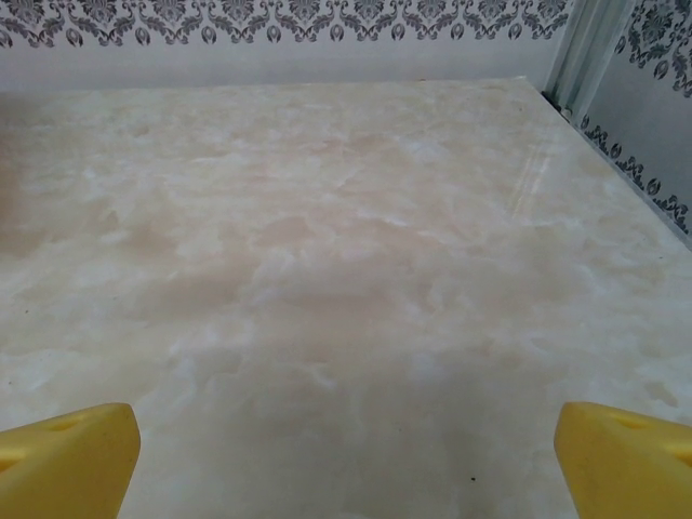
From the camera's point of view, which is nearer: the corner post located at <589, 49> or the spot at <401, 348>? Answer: spot at <401, 348>
